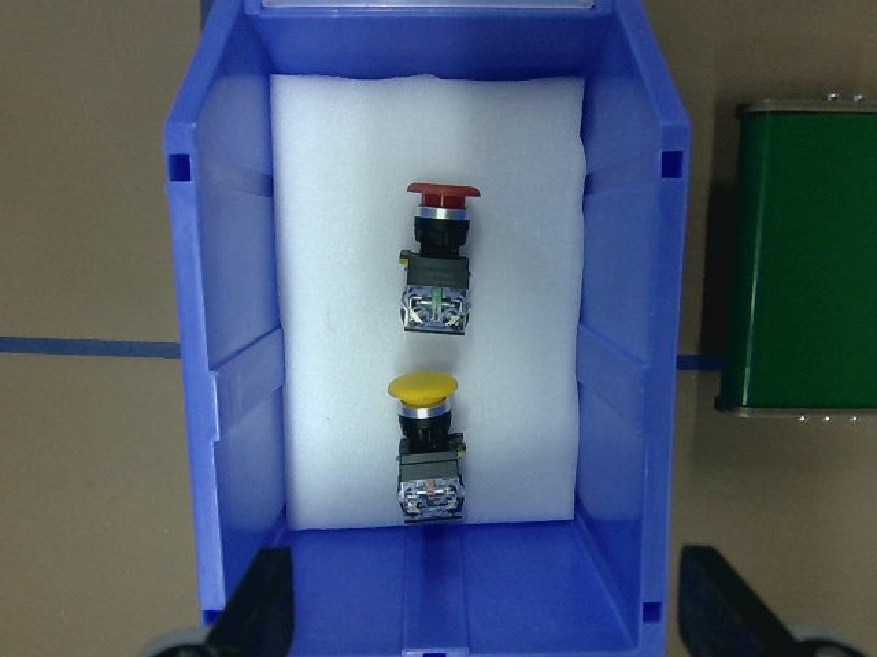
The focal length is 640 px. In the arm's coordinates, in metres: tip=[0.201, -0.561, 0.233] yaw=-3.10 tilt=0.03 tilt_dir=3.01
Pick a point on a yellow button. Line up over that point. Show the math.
Yellow button: pixel (418, 389)
Going straight down, the gripper lands at: (456, 387)
Gap right in the image ≈ -0.022 m
Gap up in the image ≈ 0.004 m
Image right, in the arm's axes = (cos(yaw), sin(yaw)) = (cos(-3.10), sin(-3.10)) = (-0.999, -0.042)
Image up, in the arm's axes = (-sin(yaw), cos(yaw)) = (0.042, -0.999)
Move = gap right × image right + gap up × image up = -0.022 × (-0.999, -0.042) + 0.004 × (0.042, -0.999) = (0.022, -0.003) m
New position = tip + move = (0.201, -0.561) + (0.022, -0.003) = (0.223, -0.564) m
Length of the move = √(0.022² + (-0.003)²) = 0.022 m
Lined up before the move (within 0.02 m)? 0.022 ≥ 0.02, so no
